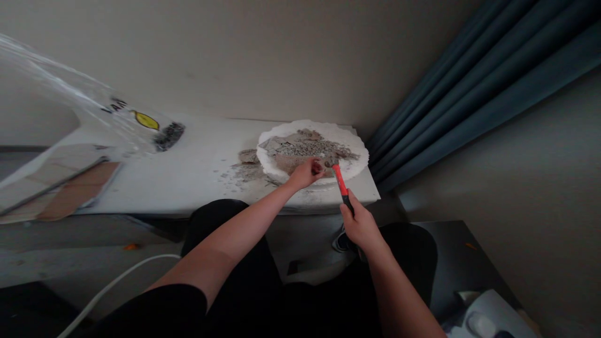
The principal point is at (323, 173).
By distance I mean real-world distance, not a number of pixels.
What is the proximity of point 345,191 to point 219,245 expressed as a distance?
28.2 centimetres

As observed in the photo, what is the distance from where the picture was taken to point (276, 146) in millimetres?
543

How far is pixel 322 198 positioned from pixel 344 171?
6.16 inches

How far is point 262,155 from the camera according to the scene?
519mm

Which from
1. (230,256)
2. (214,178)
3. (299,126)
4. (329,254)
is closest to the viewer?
(230,256)

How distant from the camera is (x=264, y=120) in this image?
0.753 metres

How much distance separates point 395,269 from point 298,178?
0.317 metres

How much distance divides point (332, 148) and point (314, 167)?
168mm

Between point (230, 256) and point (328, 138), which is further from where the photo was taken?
point (328, 138)

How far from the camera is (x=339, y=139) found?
635mm

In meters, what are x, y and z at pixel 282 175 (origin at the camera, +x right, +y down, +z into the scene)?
(-0.134, 0.007, 0.484)

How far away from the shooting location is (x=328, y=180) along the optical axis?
1.632ft

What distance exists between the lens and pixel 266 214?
33.5 cm

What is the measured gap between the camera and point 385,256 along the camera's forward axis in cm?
25.6

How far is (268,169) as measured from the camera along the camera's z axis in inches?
18.98

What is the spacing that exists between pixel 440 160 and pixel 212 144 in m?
1.059

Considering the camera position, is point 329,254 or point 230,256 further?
point 329,254

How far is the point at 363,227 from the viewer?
10.92 inches

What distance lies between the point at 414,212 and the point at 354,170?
0.691m

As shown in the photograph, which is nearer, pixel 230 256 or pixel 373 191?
pixel 230 256

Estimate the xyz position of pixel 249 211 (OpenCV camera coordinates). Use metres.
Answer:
(-0.161, 0.111, 0.324)

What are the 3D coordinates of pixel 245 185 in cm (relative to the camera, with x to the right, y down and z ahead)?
(-28.5, 5.8, 54.2)

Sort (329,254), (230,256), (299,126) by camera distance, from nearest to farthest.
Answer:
(230,256)
(299,126)
(329,254)
